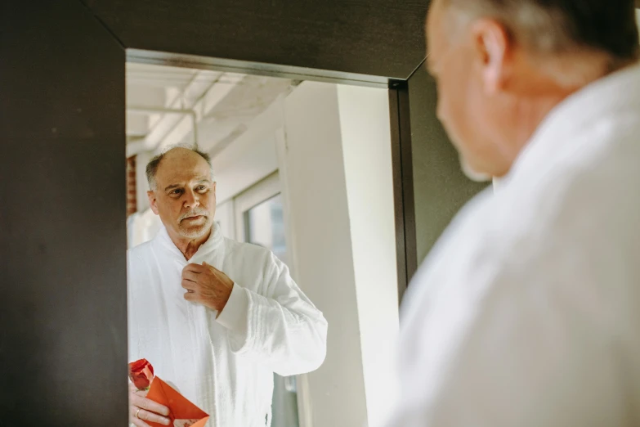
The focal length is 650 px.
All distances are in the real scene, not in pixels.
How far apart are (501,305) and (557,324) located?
25mm

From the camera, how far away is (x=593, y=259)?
0.96 feet

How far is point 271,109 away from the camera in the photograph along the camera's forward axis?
0.91 m

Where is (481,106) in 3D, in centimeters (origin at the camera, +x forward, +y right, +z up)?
(43, 11, 7)

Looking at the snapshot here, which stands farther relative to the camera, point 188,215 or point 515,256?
point 188,215

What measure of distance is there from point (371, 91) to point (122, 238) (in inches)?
16.9

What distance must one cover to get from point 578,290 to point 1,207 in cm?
61

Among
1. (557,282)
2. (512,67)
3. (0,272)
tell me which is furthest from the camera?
(0,272)

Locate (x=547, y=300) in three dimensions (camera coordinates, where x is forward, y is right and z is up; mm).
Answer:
(287, 101, -39)

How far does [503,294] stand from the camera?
0.96ft

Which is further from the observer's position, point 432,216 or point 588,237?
point 432,216

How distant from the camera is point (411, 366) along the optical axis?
1.06 ft

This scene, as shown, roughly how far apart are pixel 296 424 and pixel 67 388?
298 millimetres

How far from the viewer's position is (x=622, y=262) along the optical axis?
0.96 ft

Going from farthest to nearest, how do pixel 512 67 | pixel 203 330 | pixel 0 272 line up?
pixel 203 330, pixel 0 272, pixel 512 67

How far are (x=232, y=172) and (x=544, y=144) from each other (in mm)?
571

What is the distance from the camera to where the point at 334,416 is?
2.90ft

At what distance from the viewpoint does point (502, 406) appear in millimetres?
285

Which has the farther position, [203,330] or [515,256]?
[203,330]

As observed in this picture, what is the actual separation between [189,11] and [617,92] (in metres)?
0.60

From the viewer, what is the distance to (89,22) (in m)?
0.76

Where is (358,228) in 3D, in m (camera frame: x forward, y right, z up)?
(0.93, 0.06, -0.02)

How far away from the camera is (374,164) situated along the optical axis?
0.95m
